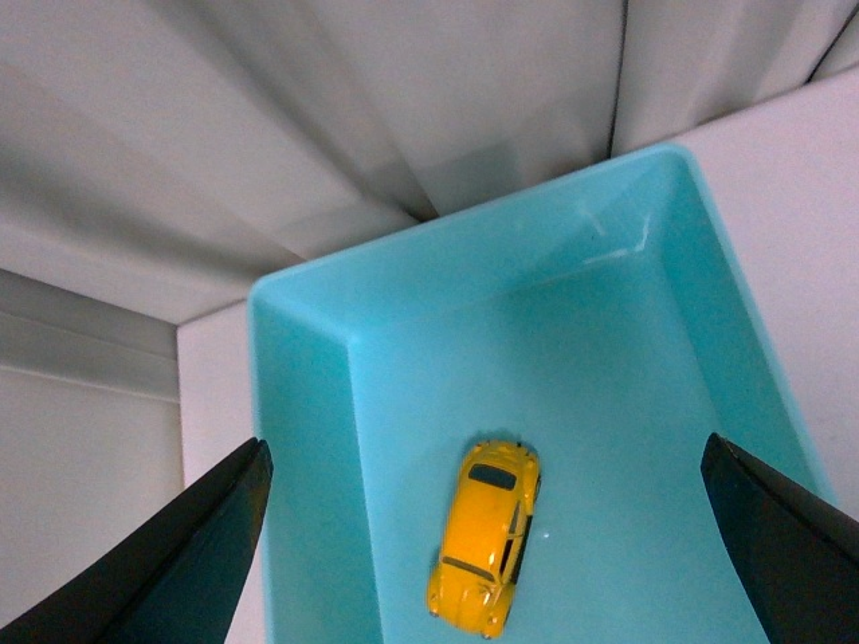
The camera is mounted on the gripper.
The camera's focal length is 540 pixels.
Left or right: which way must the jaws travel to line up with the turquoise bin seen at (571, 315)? Right.
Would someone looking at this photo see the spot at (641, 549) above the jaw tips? No.
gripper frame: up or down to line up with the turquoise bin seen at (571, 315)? Down.
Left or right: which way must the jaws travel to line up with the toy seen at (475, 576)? Right.
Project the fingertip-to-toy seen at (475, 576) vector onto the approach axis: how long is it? 104 mm.
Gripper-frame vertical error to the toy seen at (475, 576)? Down 188 mm.
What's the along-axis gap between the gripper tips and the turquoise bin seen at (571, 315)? 224 mm.
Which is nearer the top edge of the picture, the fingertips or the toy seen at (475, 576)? The fingertips.
